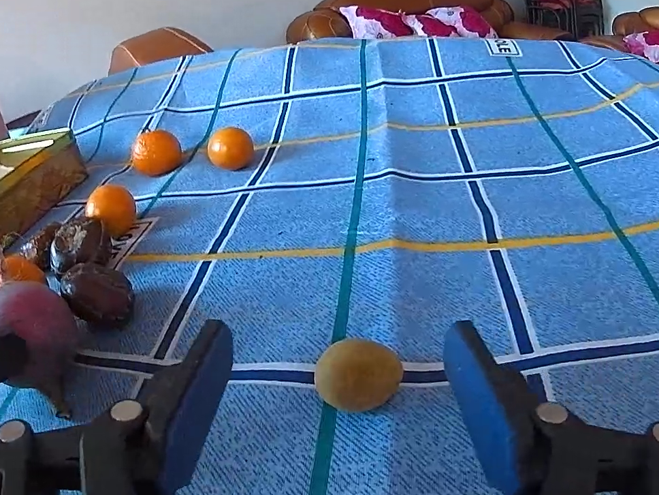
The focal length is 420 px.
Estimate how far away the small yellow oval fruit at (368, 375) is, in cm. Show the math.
Actual span: about 3.0 cm
Edges: (314, 375), (404, 375)
Span in the image = 404 - 314 = 90 px
Distance = focal length * actual span / span in the image = 420 * 3.0 / 90 = 14.0 cm
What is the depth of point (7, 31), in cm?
170.8
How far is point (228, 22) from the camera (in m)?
2.460
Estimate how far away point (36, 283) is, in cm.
15.0
